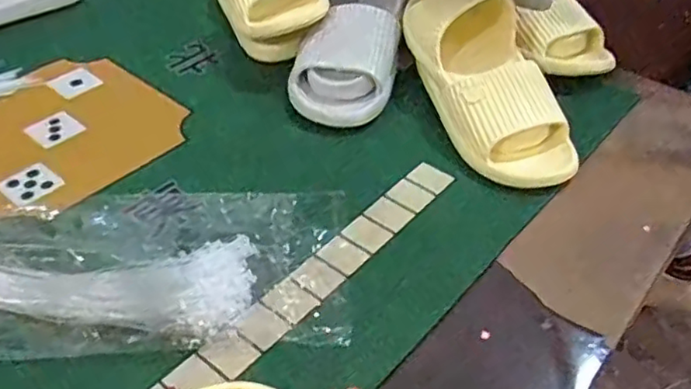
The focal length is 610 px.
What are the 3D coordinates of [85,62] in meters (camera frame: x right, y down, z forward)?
(-0.287, -0.146, 0.732)

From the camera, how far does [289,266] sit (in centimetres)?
51.3

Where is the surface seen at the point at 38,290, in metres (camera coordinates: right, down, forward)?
(-0.230, 0.074, 0.490)

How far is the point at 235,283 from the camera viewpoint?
46.8cm

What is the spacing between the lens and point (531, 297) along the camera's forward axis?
47.0 centimetres

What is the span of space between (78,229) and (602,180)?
18.17 inches

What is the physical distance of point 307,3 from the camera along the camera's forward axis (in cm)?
67.6

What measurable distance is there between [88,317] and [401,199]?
0.882 feet

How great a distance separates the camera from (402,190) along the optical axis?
1.860 ft

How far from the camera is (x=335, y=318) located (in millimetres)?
466

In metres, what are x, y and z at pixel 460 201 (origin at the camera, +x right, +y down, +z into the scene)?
(0.104, 0.006, 0.546)

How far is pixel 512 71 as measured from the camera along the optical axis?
59.0 cm

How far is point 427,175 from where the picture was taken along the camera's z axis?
576mm

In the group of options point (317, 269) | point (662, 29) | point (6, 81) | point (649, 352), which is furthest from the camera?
point (649, 352)

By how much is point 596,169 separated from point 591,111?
0.098 m

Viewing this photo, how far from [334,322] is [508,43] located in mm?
347

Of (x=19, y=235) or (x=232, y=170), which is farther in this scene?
(x=232, y=170)

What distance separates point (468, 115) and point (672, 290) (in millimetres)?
690

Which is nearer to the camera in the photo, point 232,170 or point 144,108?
point 232,170

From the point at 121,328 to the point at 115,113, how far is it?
0.952 ft

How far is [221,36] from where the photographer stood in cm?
77.0

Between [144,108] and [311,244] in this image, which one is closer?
[311,244]

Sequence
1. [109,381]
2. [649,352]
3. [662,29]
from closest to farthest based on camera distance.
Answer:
[109,381], [662,29], [649,352]
